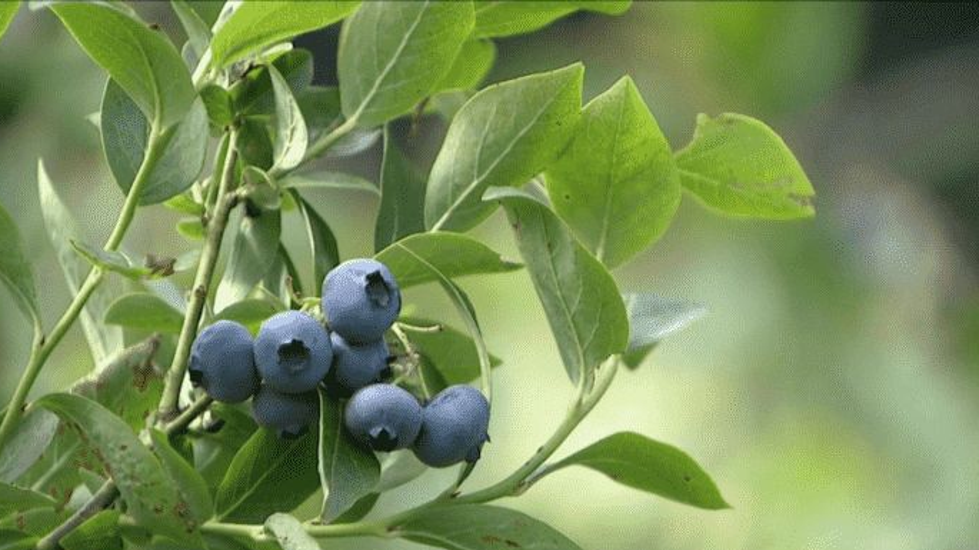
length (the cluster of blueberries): 5.3 centimetres
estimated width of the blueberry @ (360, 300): 1.5 centimetres
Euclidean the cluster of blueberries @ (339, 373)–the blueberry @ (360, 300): 1.9 centimetres
